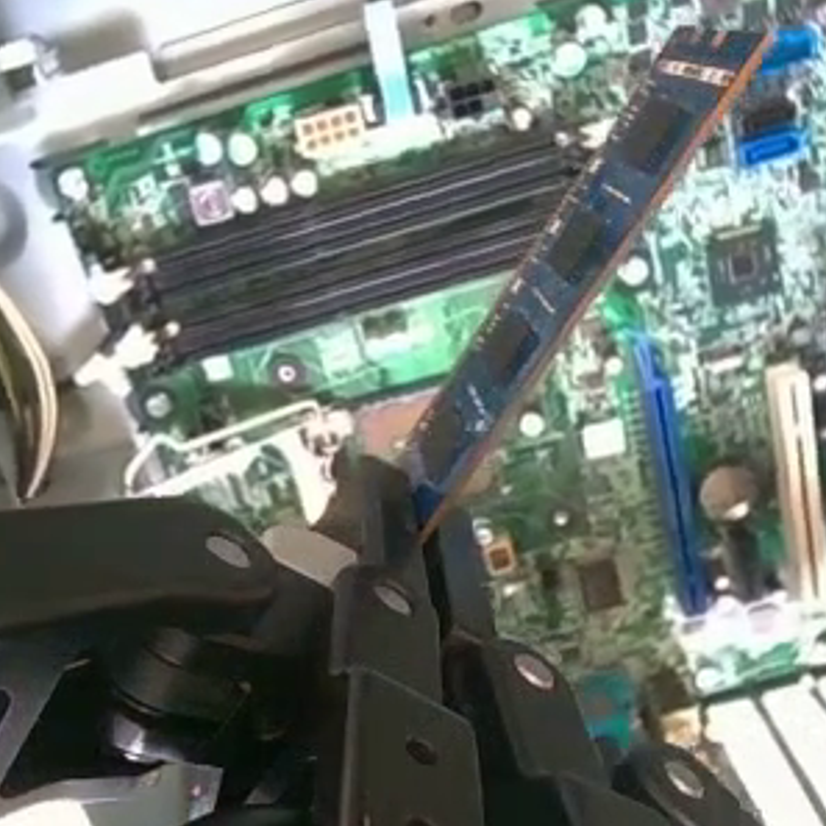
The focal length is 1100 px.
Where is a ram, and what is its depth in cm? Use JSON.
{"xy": [582, 243], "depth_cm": 14.5}
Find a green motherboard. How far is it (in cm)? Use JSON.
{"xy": [696, 399], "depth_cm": 36.1}
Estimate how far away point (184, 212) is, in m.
0.332
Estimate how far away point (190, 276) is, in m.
0.336
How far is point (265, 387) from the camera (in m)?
0.358
